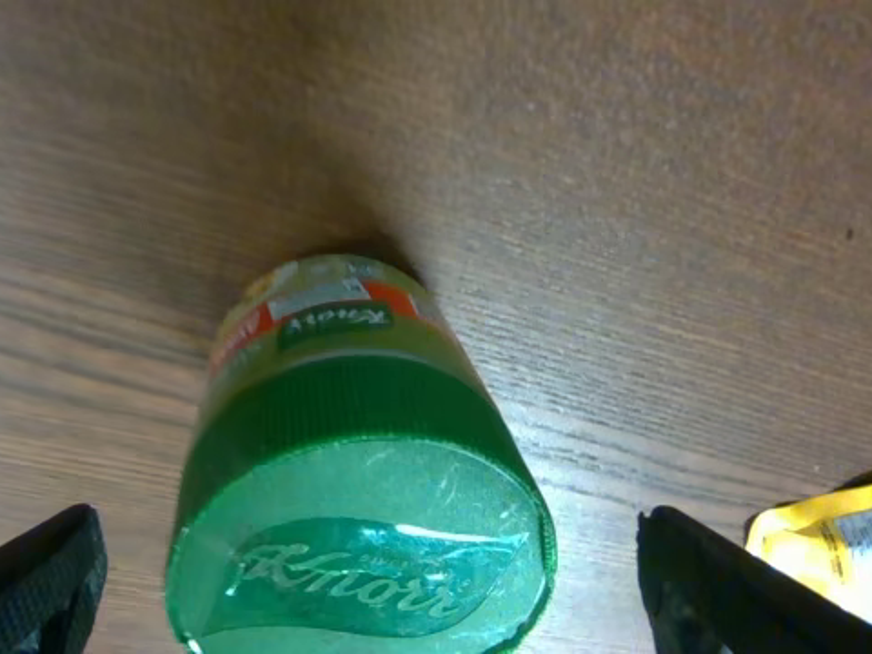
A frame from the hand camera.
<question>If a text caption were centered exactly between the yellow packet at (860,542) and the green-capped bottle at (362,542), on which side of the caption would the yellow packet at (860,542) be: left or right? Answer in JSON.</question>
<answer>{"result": "right"}</answer>
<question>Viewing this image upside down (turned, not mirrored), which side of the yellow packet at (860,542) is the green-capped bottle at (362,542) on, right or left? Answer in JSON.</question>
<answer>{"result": "right"}</answer>
